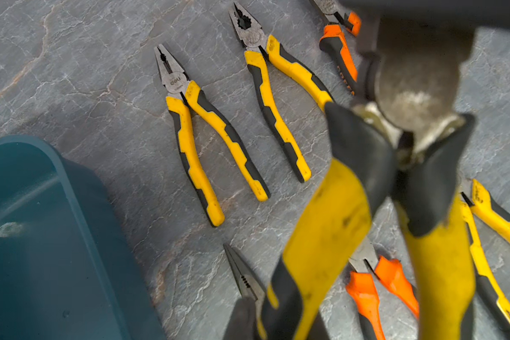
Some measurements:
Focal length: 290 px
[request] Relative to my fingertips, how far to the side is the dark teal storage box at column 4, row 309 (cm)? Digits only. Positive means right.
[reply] -22.5
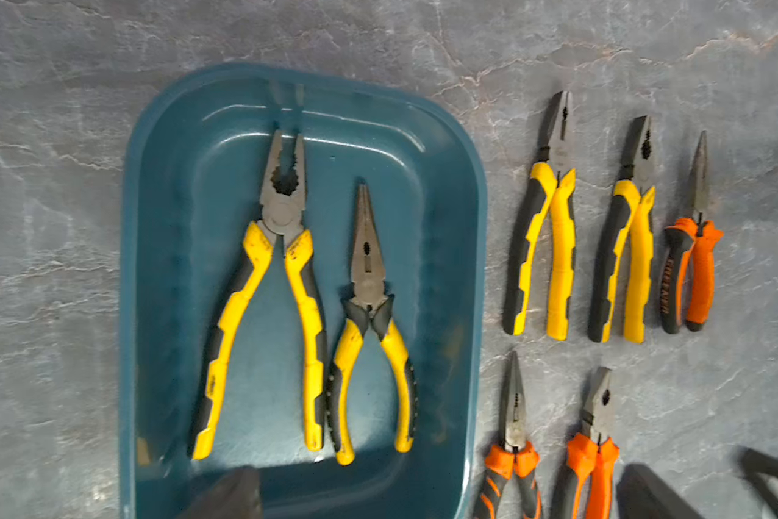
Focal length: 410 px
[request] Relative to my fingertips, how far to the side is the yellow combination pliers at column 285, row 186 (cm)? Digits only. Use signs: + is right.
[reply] -8.4
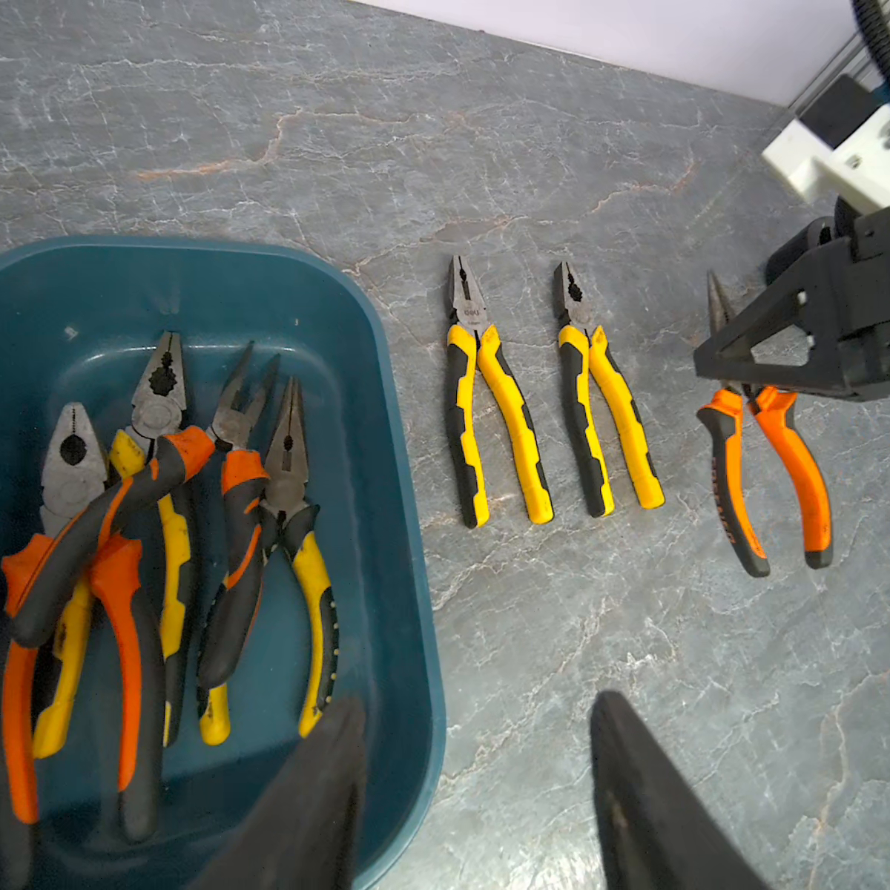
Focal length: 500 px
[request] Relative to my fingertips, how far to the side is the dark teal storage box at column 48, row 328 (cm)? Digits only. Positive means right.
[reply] -18.9
